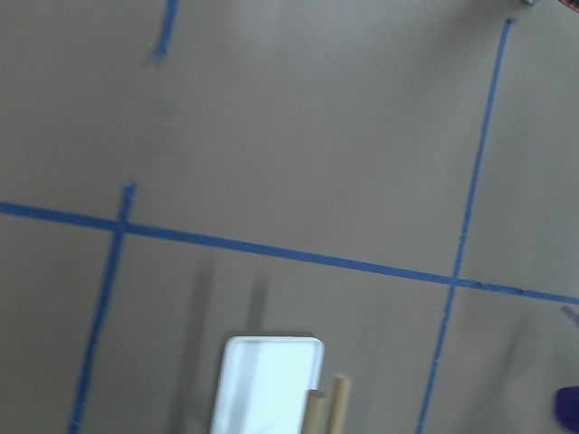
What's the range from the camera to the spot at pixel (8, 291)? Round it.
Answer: 14 inches
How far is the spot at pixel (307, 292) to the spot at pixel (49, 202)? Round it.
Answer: 10 inches
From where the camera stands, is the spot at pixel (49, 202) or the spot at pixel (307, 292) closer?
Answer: the spot at pixel (49, 202)
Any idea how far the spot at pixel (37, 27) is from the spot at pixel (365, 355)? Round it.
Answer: 18 inches
